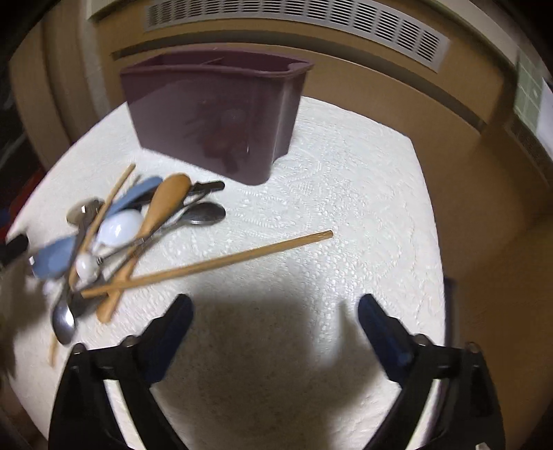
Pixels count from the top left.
- closest to cam between the spot at (x=235, y=358) and the spot at (x=391, y=97)?
a) the spot at (x=235, y=358) b) the spot at (x=391, y=97)
- a) the spot at (x=235, y=358)
- Guess how far the spot at (x=306, y=262) is from the lens.
a) 159 millimeters b) 322 millimeters c) 226 millimeters d) 458 millimeters
- a) 159 millimeters
- Going by depth from the camera, is the spot at (x=186, y=269) the nearer one relative to the spot at (x=99, y=185)?
a) No b) Yes
- b) Yes
- How distant is the spot at (x=99, y=185) from the spot at (x=186, y=269)?
a) 163 millimeters b) 89 millimeters
- a) 163 millimeters
- Tell me how far it is between the spot at (x=103, y=287) and the spot at (x=391, y=97).
a) 295 millimeters b) 465 millimeters
- b) 465 millimeters
- Distance from the spot at (x=131, y=107) to the spot at (x=306, y=262)?
a) 134 millimeters b) 240 millimeters
- b) 240 millimeters
- farther from camera: the spot at (x=131, y=107) or the spot at (x=103, y=287)?
a) the spot at (x=131, y=107) b) the spot at (x=103, y=287)
- a) the spot at (x=131, y=107)
